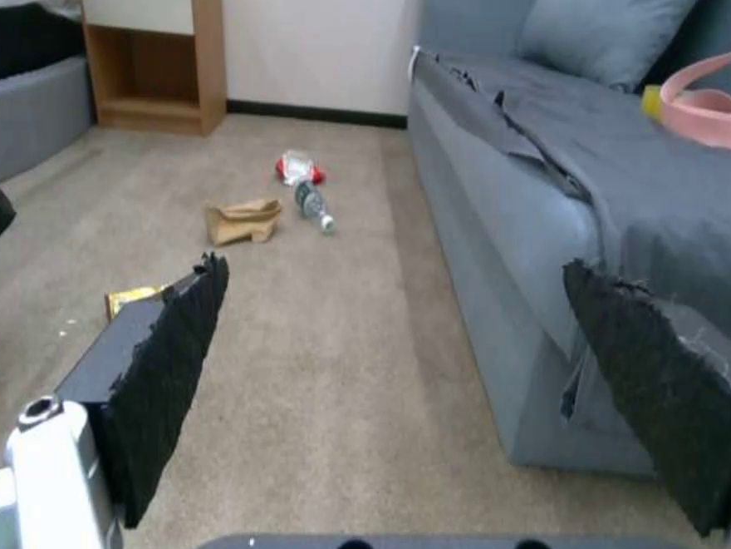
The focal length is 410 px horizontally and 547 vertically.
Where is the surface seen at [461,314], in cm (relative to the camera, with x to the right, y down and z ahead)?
(19.4, 6.1, 82.0)

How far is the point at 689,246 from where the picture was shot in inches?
15.04

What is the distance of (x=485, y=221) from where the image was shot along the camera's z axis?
0.656 m

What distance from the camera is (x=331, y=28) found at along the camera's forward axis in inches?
67.37

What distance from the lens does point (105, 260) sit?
86.1cm

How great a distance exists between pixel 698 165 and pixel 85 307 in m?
1.003

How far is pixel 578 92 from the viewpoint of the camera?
35.68 inches

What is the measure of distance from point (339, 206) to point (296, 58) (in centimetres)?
83.1

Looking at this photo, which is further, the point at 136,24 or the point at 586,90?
the point at 136,24

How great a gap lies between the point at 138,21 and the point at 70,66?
258mm

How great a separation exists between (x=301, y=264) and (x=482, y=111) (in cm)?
45.4

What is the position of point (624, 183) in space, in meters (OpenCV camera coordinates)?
(0.292, -0.077, 0.456)

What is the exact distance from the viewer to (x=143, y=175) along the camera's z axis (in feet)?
4.036

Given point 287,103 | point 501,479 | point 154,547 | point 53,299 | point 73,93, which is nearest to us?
point 154,547

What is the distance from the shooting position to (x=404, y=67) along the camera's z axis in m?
1.785

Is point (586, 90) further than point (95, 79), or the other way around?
point (95, 79)

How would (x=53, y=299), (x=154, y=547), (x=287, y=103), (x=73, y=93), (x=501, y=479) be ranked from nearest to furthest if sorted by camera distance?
1. (x=154, y=547)
2. (x=501, y=479)
3. (x=53, y=299)
4. (x=73, y=93)
5. (x=287, y=103)

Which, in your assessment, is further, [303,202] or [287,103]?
[287,103]

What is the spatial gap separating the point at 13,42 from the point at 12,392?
0.996 metres

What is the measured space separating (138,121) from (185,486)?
1.366 meters

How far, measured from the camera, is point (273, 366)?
2.218 feet

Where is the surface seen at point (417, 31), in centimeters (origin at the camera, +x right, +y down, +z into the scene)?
(21.0, -74.3, 163.9)

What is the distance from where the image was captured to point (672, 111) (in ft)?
2.418
